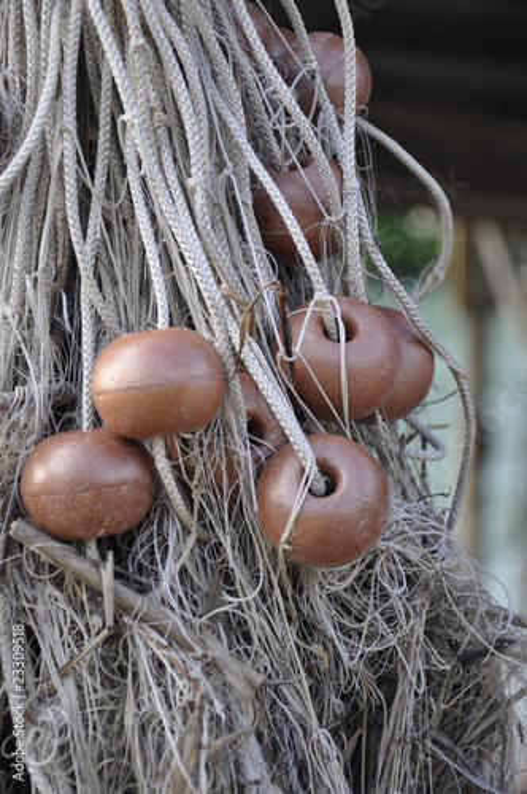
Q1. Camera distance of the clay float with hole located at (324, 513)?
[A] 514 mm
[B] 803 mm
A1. B

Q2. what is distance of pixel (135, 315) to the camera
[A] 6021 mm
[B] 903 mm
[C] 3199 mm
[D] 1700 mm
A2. B

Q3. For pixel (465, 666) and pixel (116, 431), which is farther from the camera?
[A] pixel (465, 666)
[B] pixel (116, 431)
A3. A

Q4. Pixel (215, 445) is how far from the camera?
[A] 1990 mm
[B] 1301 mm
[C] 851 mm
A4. C

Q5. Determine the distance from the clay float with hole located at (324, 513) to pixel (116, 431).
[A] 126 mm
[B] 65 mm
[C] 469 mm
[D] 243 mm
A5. A

